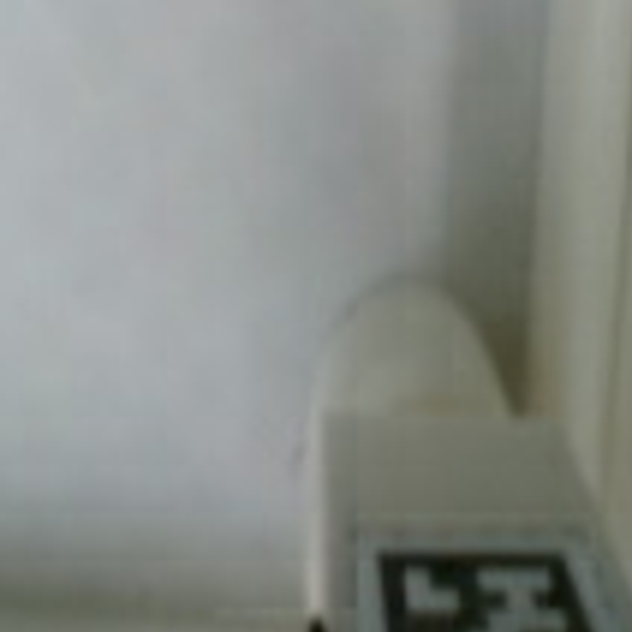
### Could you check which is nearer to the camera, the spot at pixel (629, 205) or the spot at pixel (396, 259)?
spot at pixel (629, 205)

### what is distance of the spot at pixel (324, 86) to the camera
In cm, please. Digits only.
14.8

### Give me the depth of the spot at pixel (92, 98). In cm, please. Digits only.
14.8

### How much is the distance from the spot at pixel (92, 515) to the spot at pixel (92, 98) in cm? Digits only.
3.7

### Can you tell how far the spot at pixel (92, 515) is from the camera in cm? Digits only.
15.6

